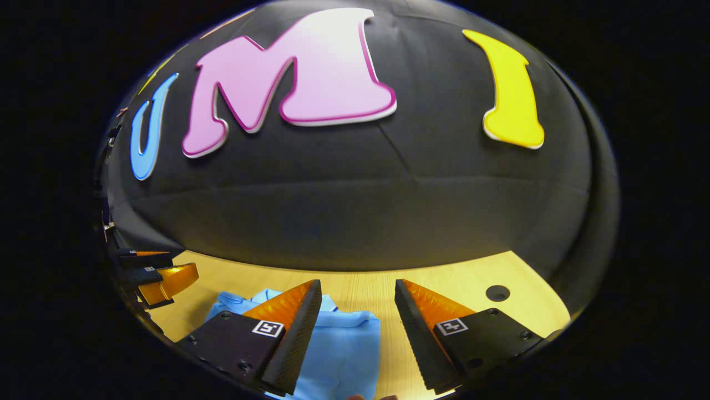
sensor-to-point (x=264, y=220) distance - 27.1 cm
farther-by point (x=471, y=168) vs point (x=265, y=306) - 13.8 cm
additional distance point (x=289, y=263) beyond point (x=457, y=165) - 11.5 cm
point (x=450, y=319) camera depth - 6.9 cm
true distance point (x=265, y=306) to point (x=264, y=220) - 21.3 cm
